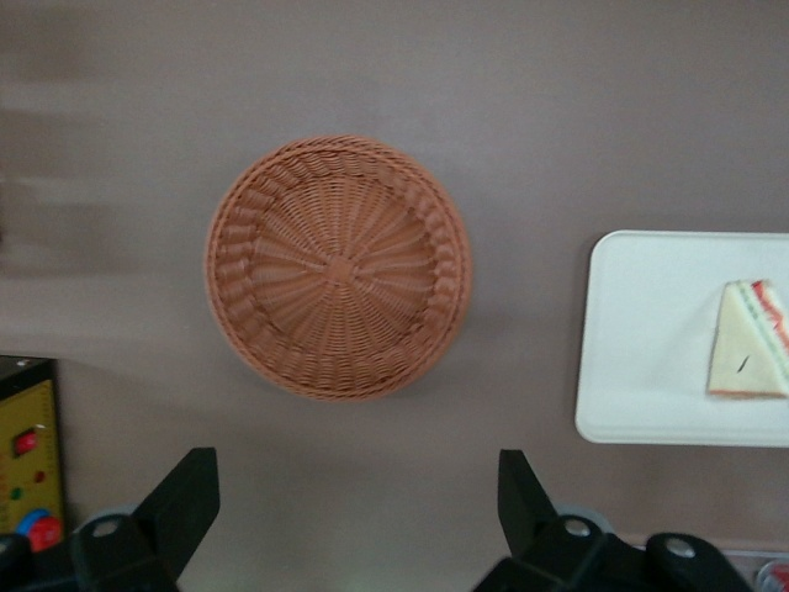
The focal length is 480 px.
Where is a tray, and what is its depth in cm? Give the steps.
Location: (656, 283)
Edges: (682, 443), (686, 232)
Apparent span = √((686 - 682)² + (443 - 232)²) = 211 px
True span ≈ 26.8 cm
Depth = focal length · true span / apparent span = 480 · 26.8 / 211 = 61.0 cm
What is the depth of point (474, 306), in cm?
58.3
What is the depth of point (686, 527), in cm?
63.4
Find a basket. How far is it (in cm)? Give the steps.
Location: (338, 258)
Edges: (206, 268), (470, 268)
Apparent span = 470 - 206 = 264 px
True span ≈ 28.9 cm
Depth = focal length · true span / apparent span = 480 · 28.9 / 264 = 52.5 cm
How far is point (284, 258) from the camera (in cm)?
56.7
